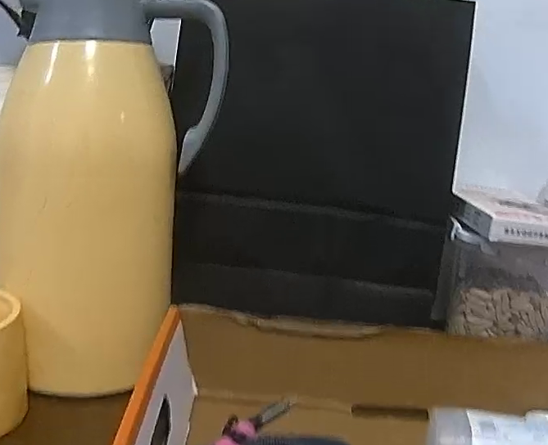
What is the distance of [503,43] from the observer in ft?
1.98

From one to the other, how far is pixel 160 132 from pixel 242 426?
0.21m

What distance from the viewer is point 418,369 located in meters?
0.42

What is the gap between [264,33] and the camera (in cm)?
51.9

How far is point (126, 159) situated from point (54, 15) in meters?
0.12

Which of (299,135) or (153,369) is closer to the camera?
(153,369)

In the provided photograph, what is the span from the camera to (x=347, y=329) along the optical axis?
1.377 feet

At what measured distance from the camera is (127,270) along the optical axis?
0.42m

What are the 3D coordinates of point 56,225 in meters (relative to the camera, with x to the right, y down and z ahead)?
(-0.144, -0.001, 0.390)

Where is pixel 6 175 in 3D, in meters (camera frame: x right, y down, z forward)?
(-0.182, -0.037, 0.391)

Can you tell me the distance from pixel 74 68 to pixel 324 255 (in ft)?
0.90

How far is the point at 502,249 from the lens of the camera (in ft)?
1.65

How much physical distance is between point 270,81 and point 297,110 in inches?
1.36

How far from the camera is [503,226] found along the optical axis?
18.67 inches

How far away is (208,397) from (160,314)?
73 mm

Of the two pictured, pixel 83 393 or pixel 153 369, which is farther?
pixel 83 393

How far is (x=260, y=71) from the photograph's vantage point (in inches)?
20.62

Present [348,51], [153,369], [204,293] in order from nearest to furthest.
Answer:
[153,369] < [348,51] < [204,293]

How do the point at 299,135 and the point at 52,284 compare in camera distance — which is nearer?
the point at 52,284

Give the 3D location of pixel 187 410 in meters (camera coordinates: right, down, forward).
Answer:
(-0.059, 0.126, 0.396)

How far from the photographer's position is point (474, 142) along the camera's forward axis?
62.9 cm

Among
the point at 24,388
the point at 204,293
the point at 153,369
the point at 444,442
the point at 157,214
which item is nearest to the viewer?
the point at 444,442

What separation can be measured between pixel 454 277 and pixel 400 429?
0.18 metres
